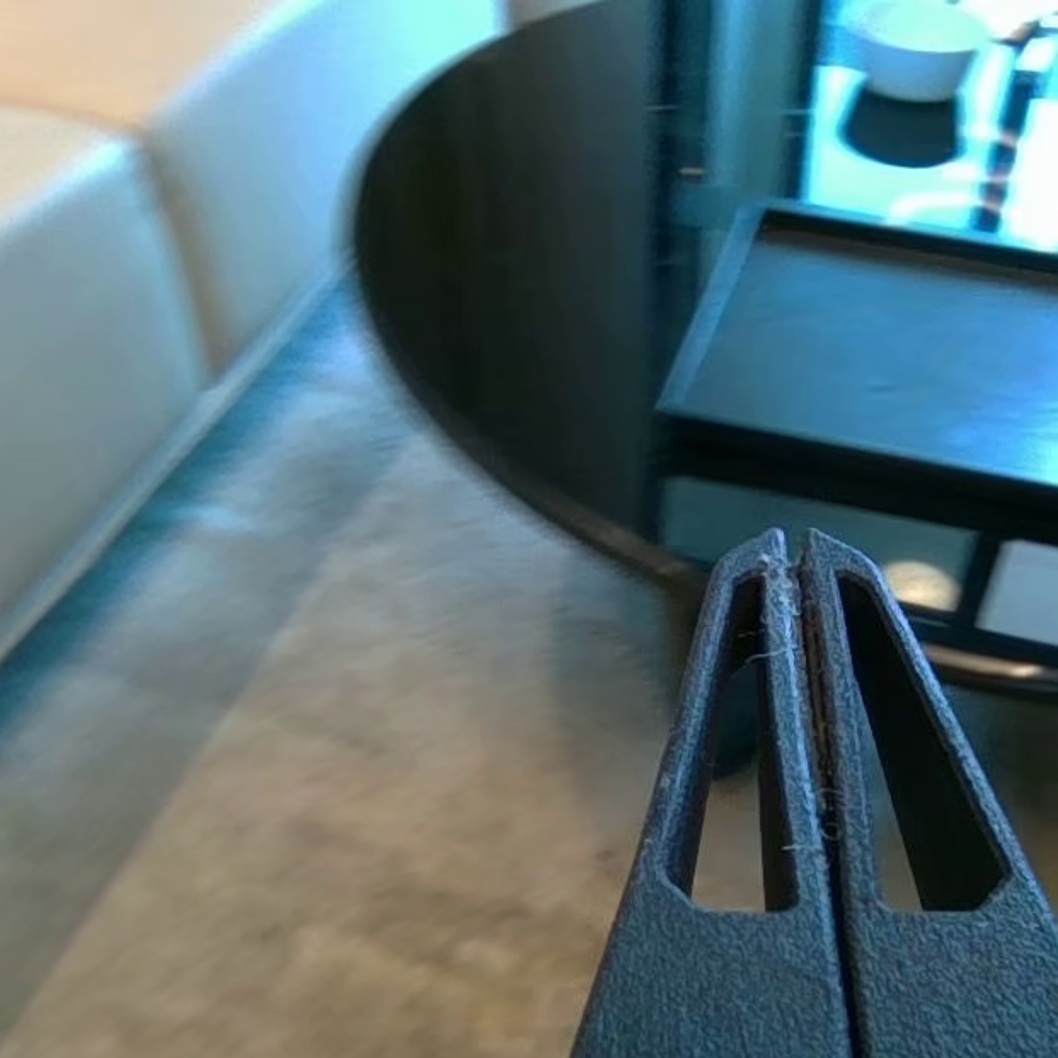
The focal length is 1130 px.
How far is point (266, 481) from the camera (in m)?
1.26
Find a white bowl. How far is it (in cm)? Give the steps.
Pixel: (912, 57)
Edge pixels: (861, 51), (977, 51)
Apparent span = 977 - 861 = 116 px
Real span ≈ 9.4 cm
Depth = focal length · real span / apparent span = 1130 · 9.4 / 116 = 91.6 cm
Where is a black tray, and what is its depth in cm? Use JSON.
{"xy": [965, 380], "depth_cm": 64.8}
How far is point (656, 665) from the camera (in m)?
1.07
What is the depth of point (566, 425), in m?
0.62
